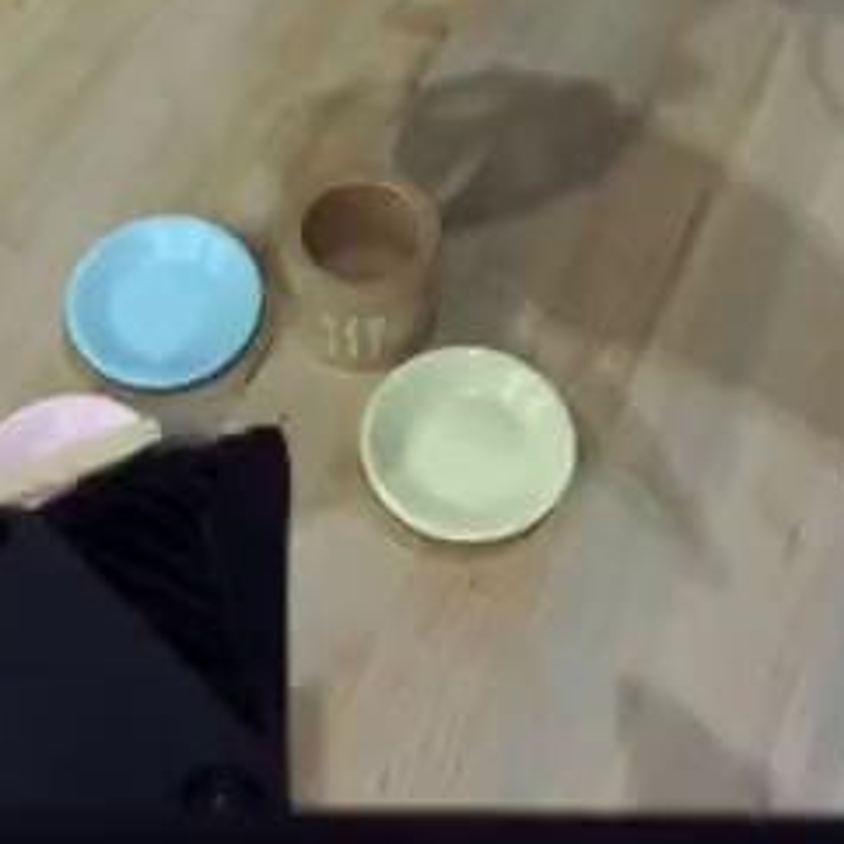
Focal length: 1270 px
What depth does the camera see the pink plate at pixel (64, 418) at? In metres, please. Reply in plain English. The pink plate at pixel (64, 418) appears at a camera distance of 0.494 metres.
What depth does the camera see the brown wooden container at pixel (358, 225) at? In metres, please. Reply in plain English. The brown wooden container at pixel (358, 225) appears at a camera distance of 0.484 metres.
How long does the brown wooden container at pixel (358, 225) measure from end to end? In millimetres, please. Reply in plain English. The real-world length of the brown wooden container at pixel (358, 225) comes to approximately 76 millimetres.
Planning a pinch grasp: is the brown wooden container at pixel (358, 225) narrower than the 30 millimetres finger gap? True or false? False
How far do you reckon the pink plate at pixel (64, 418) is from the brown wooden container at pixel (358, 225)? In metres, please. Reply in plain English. As the crow flies, the pink plate at pixel (64, 418) to the brown wooden container at pixel (358, 225) is 0.136 metres.
